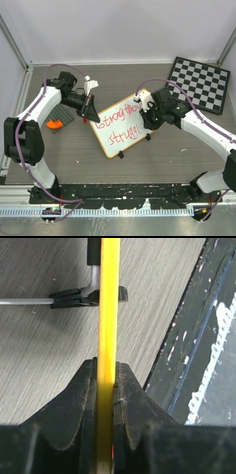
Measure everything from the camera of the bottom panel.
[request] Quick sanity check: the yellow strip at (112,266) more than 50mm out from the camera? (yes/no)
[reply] yes
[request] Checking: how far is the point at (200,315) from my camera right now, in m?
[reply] around 0.482m
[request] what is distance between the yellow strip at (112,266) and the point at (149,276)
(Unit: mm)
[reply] around 294mm
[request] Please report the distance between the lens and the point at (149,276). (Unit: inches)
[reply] around 15.5in
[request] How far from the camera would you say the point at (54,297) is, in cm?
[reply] around 30.4cm
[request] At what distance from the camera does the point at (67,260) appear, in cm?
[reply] around 31.0cm
